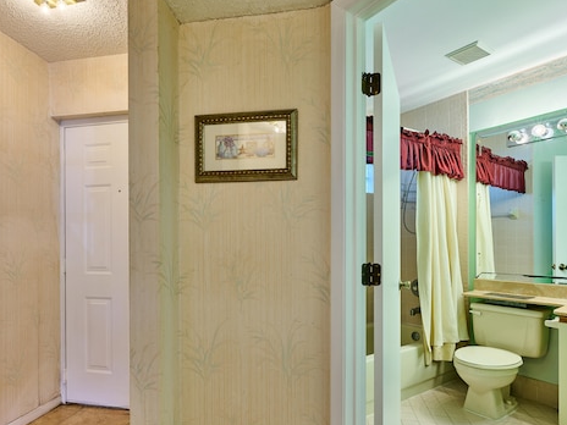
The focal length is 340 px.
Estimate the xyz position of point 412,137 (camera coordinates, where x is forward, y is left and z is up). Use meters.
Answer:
(2.61, -0.97, 0.55)

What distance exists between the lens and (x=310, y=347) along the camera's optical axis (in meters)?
1.38

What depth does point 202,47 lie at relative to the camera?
1.56 m

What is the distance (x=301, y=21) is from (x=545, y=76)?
2.13 m

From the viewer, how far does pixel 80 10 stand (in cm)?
200

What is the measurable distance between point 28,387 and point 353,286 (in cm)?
238

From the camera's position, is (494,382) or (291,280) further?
(494,382)

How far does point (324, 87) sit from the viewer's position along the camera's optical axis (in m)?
1.45

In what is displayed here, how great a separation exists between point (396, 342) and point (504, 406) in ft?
4.54

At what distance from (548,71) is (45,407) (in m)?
4.35

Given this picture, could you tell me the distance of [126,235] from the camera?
244cm

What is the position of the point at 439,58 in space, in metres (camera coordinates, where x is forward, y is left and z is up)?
(2.50, -1.10, 1.07)

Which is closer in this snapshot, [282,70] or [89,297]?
[282,70]

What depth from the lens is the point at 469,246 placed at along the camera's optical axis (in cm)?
282

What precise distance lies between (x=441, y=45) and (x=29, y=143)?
2.85 m

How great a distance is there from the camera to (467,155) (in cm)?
291

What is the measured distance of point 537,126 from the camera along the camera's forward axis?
2.57 m

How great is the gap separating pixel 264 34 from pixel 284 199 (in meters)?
0.71

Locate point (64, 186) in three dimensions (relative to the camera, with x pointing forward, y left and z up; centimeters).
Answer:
(256, 164, 19)

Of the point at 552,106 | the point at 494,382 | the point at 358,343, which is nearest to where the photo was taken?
the point at 358,343

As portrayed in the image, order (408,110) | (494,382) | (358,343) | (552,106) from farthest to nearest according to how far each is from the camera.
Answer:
1. (408,110)
2. (552,106)
3. (494,382)
4. (358,343)

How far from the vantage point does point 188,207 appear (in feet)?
4.98

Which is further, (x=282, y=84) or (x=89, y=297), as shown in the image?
(x=89, y=297)
